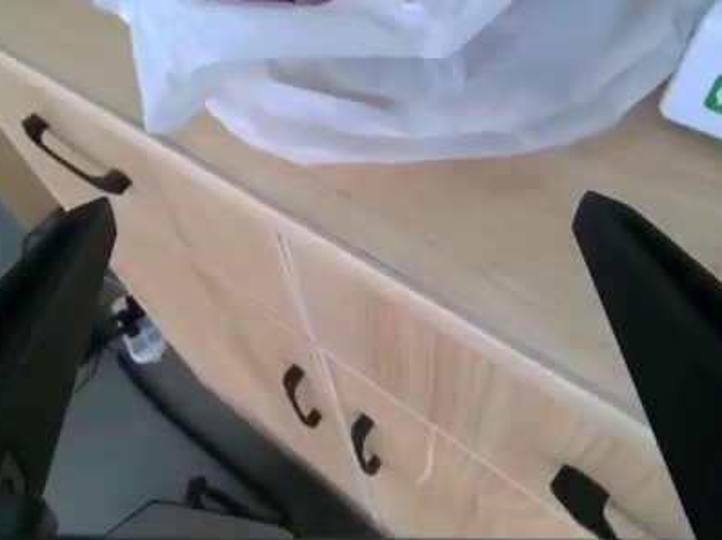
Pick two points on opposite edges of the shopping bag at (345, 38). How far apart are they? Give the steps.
True size ≈ 21.9 cm
Edges: (131, 38), (688, 38)
Size in pixels = 688 − 131 = 557 px
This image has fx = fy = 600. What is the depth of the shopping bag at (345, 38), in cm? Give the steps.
Depth = focal length × true size ÷ size in pixels = 600 × 21.9 ÷ 557 = 23.6 cm
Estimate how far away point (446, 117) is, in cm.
24.3
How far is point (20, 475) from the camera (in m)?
0.080
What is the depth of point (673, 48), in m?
0.233
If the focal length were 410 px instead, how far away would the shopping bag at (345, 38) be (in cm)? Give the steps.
Depth = focal length × true size ÷ size in pixels = 410 × 21.9 ÷ 557 = 16.1 cm
